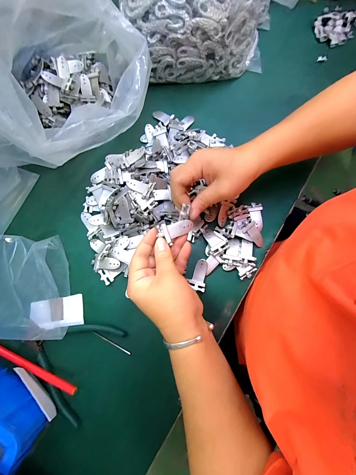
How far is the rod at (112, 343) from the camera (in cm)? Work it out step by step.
Endpoints: (93, 331), (130, 355)
Actual span ≈ 6.2 cm
Span in the image = √((130 - 93)² + (355 - 331)²) = 44 px
Focal length ≈ 210 px
Depth = focal length × actual span / span in the image = 210 × 6.2 / 44 = 29.6 cm
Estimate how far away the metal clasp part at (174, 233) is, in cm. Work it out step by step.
Endpoints: (157, 235), (192, 229)
Actual span ≈ 4.4 cm
Span in the image = √((192 - 157)² + (235 - 229)²) = 36 px
Depth = focal length × actual span / span in the image = 210 × 4.4 / 36 = 25.7 cm
